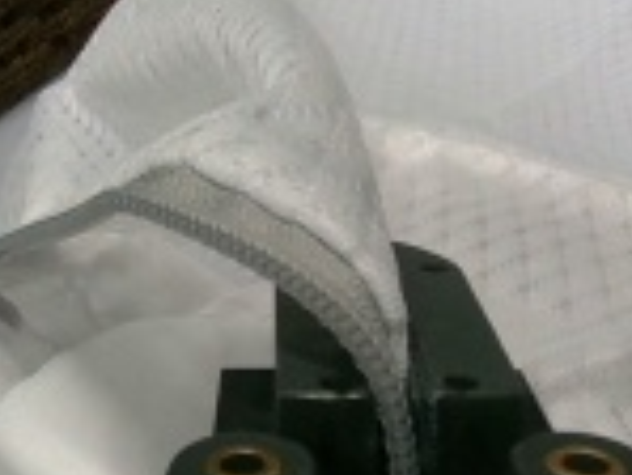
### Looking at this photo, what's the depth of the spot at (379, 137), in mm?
Approx. 257 millimetres

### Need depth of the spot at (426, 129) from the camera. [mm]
Approx. 260 millimetres

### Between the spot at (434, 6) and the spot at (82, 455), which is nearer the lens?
The spot at (82, 455)

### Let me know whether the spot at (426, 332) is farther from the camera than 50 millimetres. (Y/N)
Y

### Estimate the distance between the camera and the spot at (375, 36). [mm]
Approx. 312 millimetres

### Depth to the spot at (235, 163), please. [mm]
Approx. 101 millimetres

